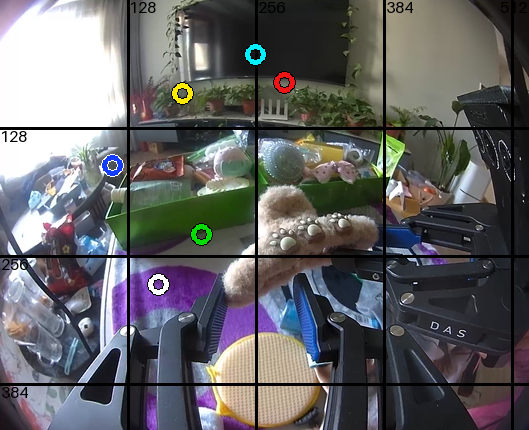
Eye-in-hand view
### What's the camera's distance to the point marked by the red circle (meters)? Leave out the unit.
1.330

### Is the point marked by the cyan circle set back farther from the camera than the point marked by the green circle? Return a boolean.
true

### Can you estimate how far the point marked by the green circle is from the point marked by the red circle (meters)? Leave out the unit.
1.564

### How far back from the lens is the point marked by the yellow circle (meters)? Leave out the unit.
1.644

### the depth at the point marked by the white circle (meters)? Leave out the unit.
0.243

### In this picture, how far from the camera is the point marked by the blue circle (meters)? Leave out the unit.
1.377

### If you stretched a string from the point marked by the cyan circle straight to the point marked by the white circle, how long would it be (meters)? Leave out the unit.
1.754

